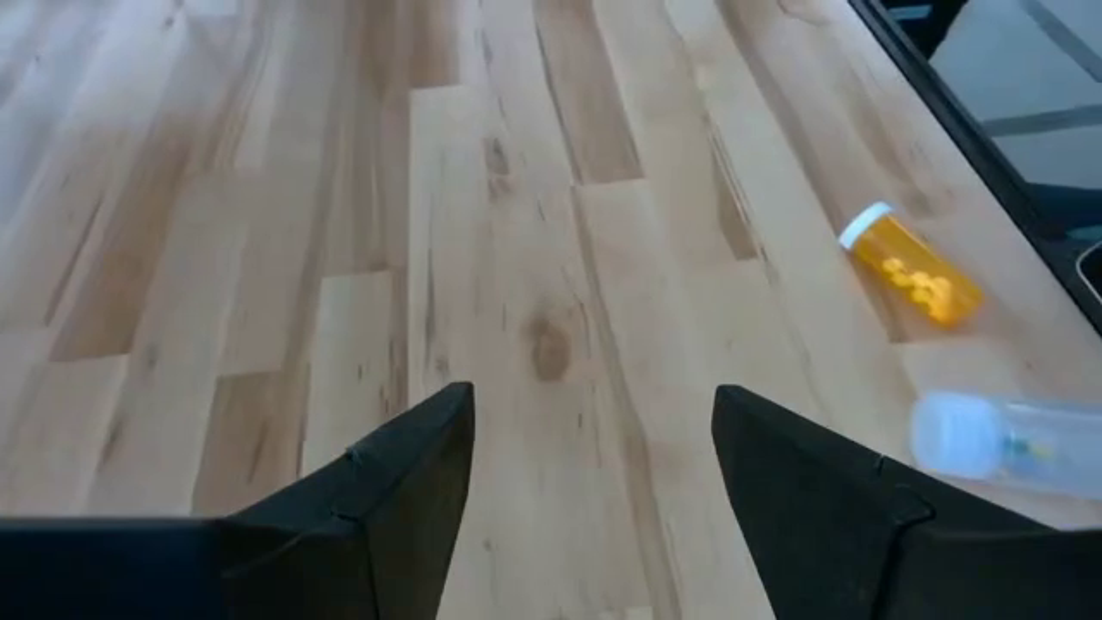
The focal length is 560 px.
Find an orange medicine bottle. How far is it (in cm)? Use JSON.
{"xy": [947, 295], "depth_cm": 25.1}
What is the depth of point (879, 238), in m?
0.262
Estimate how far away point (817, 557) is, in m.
0.074
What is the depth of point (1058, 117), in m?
1.554
